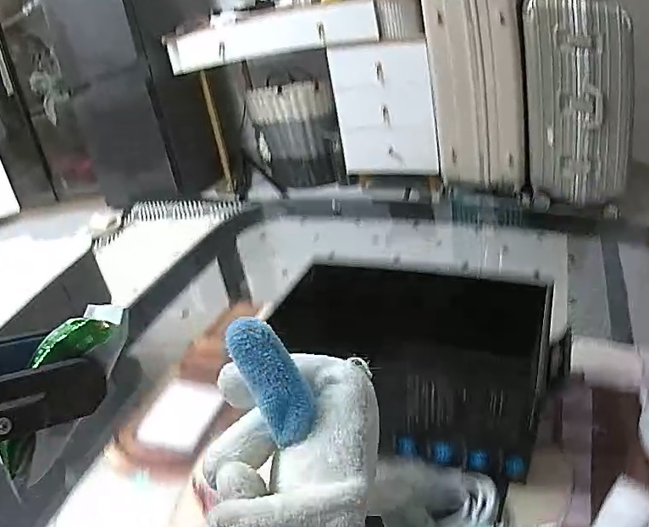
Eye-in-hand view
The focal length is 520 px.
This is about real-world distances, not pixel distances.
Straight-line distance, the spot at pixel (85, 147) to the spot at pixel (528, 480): 249 cm.
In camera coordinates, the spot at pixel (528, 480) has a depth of 27 cm.
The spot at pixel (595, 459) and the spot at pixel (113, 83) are 218 cm apart.
